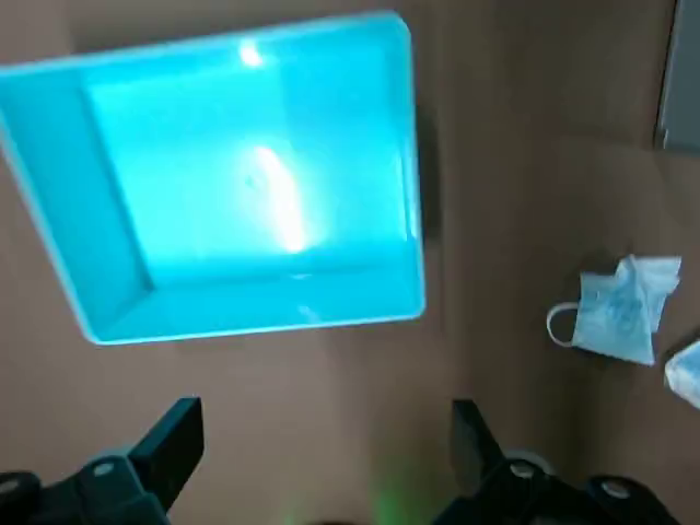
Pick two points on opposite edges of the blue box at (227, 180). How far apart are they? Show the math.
Physical span ≈ 32.4 cm
Endpoints: (25, 199), (416, 163)
Span in pixels = sqrt((416 - 25)^2 + (199 - 163)^2) = 393 px
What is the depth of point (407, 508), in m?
0.619
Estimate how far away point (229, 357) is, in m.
0.525
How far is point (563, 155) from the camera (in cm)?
42.1
